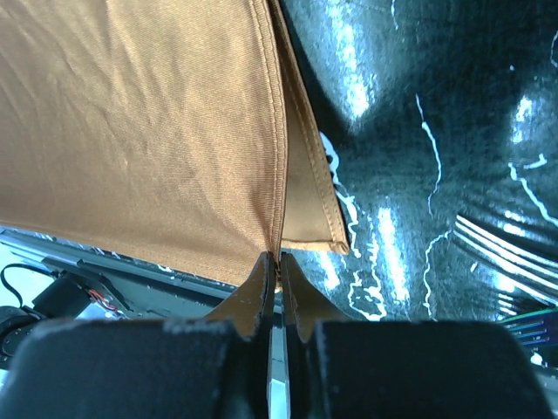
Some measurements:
which is nearer, the spot at 399,58 or the spot at 179,75
Answer:
spot at 399,58
Give me the depth of the spot at 466,125. I need it in inches.
Answer:
4.4
Measure how much further back the spot at 66,249 is relative to the spot at 266,51. I need it in inches.
Answer:
13.8
